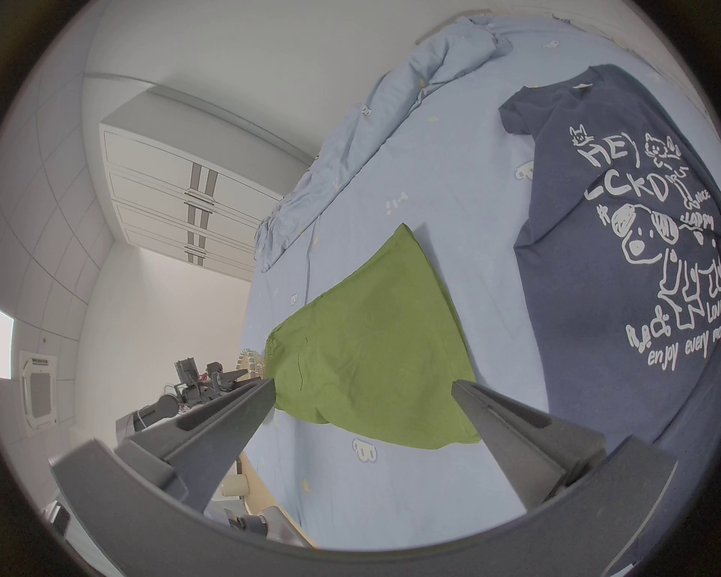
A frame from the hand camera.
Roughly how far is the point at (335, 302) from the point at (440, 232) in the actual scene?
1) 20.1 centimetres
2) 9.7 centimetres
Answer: 1
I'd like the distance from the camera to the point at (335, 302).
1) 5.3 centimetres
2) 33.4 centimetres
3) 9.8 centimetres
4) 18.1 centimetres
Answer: 2
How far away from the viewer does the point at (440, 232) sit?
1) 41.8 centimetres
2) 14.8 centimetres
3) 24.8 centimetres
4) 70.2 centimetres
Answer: 3
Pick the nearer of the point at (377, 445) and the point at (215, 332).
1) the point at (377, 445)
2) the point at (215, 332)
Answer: 1
